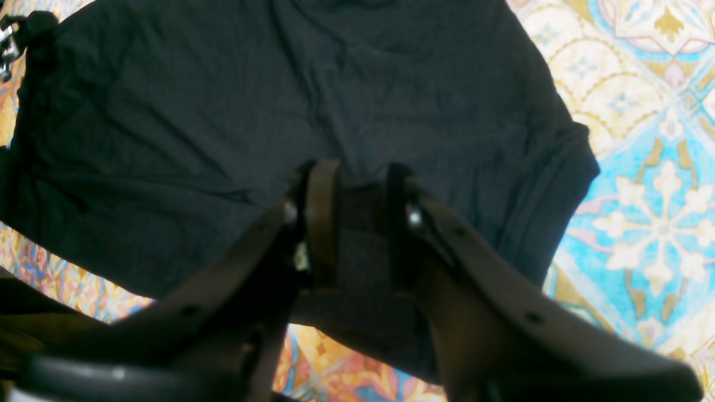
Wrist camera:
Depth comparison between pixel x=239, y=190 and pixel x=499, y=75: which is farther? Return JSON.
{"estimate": "pixel x=239, y=190"}

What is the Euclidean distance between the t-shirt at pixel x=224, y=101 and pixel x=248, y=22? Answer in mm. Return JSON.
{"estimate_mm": 72}

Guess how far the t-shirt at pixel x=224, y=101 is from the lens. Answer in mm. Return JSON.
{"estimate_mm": 270}

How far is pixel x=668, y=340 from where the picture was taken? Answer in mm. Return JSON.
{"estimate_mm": 150}

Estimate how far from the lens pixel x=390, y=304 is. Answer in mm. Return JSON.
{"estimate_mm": 198}

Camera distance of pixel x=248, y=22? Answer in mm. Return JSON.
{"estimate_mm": 267}

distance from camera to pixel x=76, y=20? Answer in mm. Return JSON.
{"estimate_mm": 371}

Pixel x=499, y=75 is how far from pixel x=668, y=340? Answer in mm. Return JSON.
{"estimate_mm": 166}

